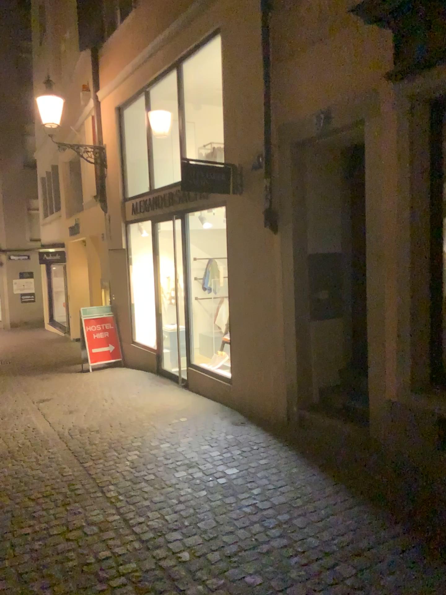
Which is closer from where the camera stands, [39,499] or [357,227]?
[39,499]

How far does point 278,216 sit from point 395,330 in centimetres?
168

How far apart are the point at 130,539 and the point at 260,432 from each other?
206cm

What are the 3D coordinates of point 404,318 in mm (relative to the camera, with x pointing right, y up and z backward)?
(1342, -202, -3635)

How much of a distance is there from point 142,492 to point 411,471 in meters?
1.98

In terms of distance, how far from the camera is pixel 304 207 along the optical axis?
4.75 m

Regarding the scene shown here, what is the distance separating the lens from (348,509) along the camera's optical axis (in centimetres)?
319

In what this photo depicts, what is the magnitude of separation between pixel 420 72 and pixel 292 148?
1.48 meters

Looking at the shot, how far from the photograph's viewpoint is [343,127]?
13.4 ft

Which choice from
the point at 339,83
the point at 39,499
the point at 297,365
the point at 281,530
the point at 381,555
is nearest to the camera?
the point at 381,555

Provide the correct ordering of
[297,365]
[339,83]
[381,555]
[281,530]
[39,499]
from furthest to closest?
1. [297,365]
2. [339,83]
3. [39,499]
4. [281,530]
5. [381,555]

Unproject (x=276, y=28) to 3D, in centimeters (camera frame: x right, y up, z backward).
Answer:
(51, 246, -462)

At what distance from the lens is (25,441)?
4.83 metres

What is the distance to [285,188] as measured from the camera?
4738 mm

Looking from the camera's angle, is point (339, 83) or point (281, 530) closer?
point (281, 530)

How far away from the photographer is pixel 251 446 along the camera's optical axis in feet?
14.7

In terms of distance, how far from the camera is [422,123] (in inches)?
133

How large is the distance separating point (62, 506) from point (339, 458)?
215 cm

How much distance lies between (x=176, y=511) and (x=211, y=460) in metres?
0.91

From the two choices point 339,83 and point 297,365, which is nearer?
point 339,83

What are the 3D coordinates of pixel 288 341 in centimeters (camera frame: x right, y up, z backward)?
(65, -50, -488)

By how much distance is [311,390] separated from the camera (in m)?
4.89

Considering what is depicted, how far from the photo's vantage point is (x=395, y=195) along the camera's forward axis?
360 cm
